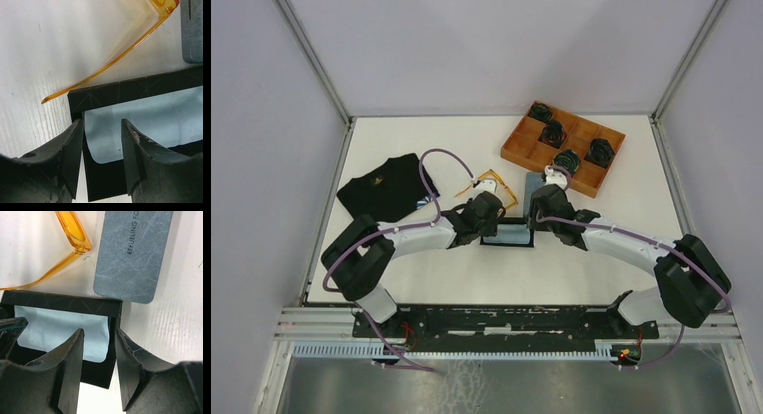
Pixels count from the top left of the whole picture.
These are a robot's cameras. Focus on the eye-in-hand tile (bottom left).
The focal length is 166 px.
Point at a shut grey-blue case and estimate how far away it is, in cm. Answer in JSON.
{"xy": [133, 253], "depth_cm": 16.4}
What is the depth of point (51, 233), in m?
0.22
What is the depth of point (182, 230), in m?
0.18
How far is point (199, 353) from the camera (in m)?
0.19
